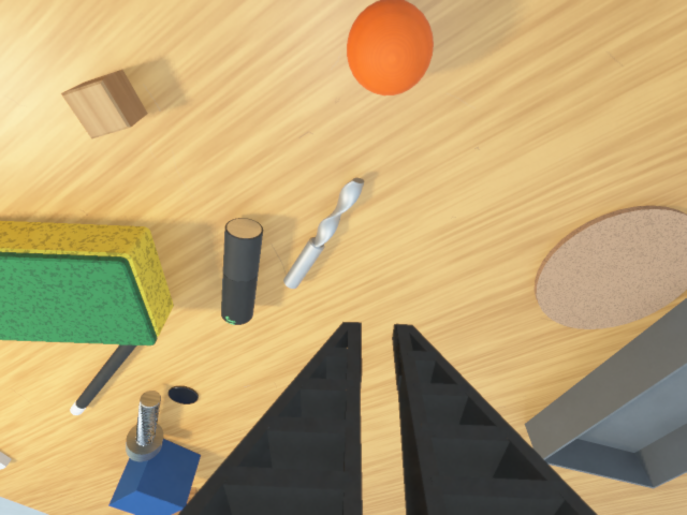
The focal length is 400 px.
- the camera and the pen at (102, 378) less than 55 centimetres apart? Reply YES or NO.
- YES
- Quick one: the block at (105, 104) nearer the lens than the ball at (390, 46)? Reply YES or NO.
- NO
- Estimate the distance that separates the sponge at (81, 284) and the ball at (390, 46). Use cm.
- 19.8 centimetres
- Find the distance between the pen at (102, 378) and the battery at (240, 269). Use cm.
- 17.8 centimetres
